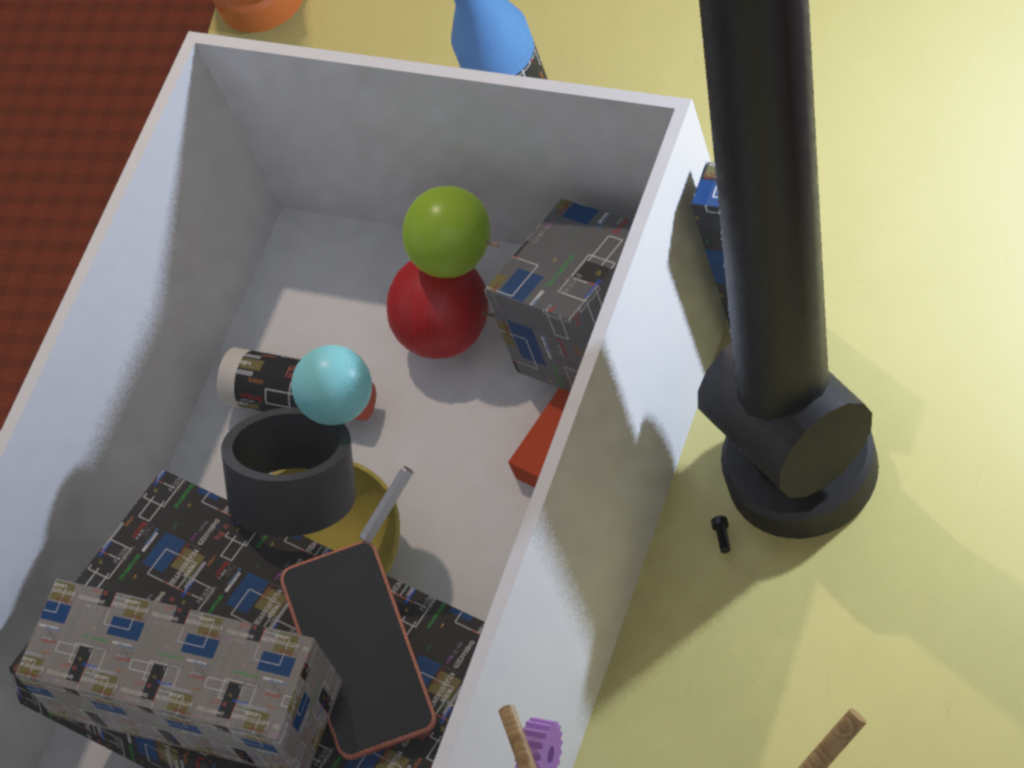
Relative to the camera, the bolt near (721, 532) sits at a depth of 2.02 m.
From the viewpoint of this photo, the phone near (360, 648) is 1.90 m away.
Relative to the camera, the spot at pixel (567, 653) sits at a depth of 1.91 m.
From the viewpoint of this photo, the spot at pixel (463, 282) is 2.11 m away.
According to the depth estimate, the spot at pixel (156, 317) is 2.11 m from the camera.
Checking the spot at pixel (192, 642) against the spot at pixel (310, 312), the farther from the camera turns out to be the spot at pixel (310, 312).
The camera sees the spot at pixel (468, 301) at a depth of 2.11 m.
